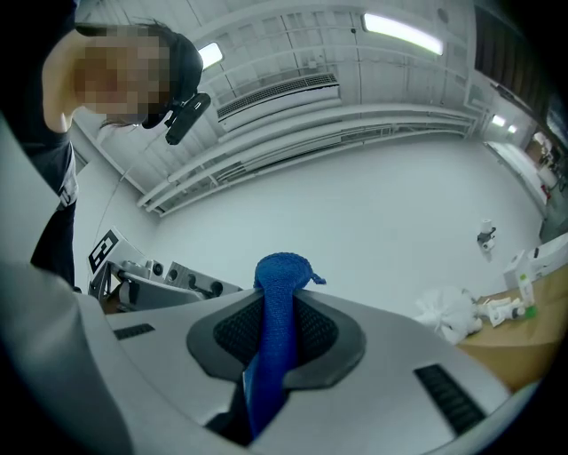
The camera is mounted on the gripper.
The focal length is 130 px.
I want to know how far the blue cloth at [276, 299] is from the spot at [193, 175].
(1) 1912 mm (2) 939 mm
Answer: 1
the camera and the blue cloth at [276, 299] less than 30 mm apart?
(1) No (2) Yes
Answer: 1
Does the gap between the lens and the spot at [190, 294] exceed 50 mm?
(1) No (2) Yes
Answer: 2
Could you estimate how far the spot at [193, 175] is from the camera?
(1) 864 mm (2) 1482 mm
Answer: 2
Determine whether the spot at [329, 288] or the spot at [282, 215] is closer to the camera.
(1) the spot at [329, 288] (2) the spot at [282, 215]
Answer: 1
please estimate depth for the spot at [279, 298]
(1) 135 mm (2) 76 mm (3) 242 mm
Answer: 2
